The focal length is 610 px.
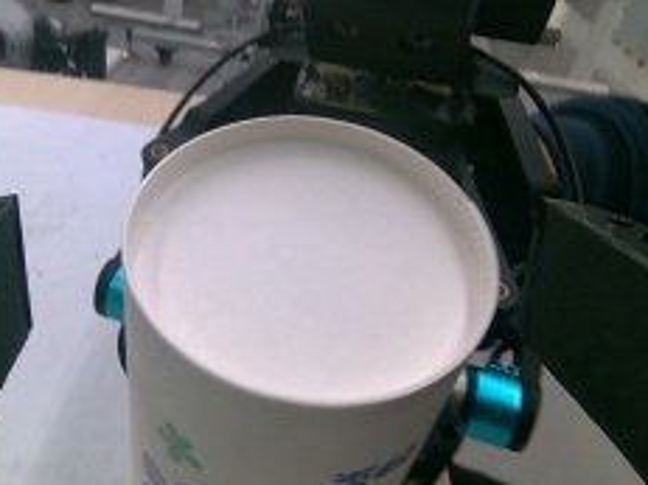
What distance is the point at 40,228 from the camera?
33.9cm

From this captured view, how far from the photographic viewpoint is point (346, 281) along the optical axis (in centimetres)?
8.8

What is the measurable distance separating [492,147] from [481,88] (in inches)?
0.65

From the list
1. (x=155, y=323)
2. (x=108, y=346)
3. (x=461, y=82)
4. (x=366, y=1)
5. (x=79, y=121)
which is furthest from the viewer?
(x=79, y=121)

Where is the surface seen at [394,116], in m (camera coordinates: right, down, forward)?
(0.018, -0.034, 0.167)

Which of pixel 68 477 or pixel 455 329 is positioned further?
pixel 68 477

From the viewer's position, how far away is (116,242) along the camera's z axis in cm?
34.5

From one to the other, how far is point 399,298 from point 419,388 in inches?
0.51

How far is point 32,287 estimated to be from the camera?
30.0 centimetres

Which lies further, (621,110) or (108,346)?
(108,346)

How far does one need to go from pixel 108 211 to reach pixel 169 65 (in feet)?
6.47

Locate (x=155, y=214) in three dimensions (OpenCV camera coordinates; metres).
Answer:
(-0.026, -0.004, 0.091)

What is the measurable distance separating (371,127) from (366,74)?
0.049ft

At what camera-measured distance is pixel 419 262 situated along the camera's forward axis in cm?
9.1

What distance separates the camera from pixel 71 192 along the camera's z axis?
0.38 m

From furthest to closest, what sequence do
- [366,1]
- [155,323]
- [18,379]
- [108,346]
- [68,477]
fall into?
[108,346] → [18,379] → [68,477] → [366,1] → [155,323]

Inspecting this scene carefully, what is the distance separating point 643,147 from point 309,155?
0.645ft

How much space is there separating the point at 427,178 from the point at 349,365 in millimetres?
38

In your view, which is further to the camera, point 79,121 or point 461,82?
point 79,121

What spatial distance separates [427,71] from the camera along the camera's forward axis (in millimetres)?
161

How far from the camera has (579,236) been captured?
9.6cm

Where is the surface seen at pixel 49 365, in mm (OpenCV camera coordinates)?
(-125, 57, 264)

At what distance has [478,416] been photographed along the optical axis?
0.14 metres
